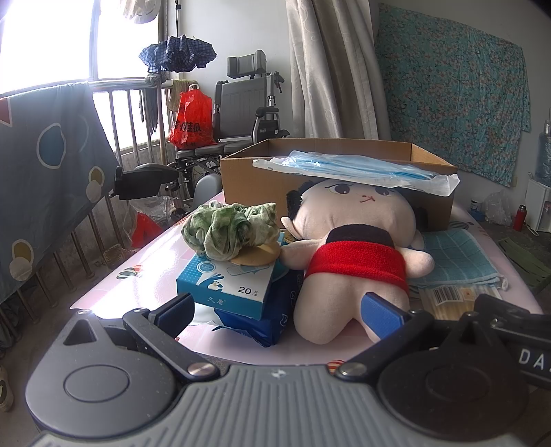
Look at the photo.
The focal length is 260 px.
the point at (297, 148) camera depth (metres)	0.610
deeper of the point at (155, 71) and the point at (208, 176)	point at (155, 71)
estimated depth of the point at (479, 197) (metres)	1.434
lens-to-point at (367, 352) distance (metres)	0.065
